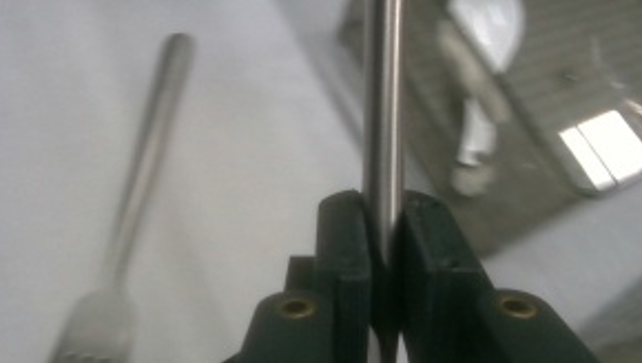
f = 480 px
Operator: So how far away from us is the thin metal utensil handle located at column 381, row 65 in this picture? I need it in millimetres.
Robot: In this image, the depth of the thin metal utensil handle located at column 381, row 65 is roughly 84 mm.
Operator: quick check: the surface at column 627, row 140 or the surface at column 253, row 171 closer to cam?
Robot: Looking at the surface at column 627, row 140 and the surface at column 253, row 171, the camera sits closer to the surface at column 253, row 171.
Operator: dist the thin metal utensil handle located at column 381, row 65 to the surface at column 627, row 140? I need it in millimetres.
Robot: The vector from the thin metal utensil handle located at column 381, row 65 to the surface at column 627, row 140 has a length of 264 mm.
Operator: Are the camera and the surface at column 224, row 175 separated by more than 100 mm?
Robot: yes
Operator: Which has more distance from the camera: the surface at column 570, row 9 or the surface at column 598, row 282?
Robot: Comparing the surface at column 570, row 9 and the surface at column 598, row 282, the more distant object is the surface at column 570, row 9.
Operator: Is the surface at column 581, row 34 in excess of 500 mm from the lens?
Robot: no
